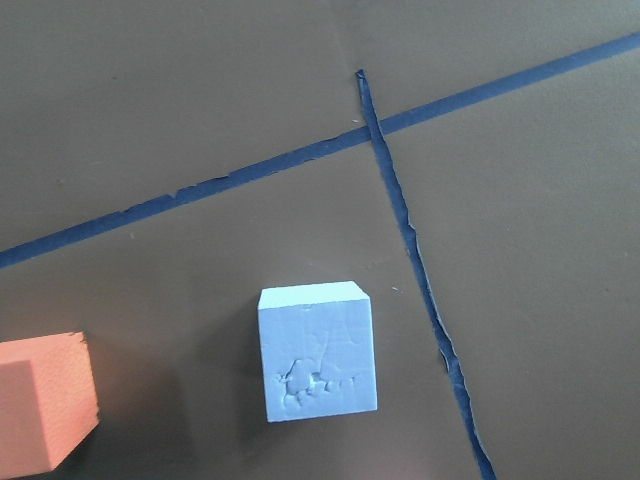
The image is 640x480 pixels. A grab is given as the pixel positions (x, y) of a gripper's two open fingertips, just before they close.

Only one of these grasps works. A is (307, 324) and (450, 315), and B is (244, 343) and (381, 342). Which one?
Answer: B

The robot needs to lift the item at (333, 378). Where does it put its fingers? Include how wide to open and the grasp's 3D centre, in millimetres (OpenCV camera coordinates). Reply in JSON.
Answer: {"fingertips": [[244, 350], [383, 336]], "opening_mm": 82, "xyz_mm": [-3, 59, 273]}

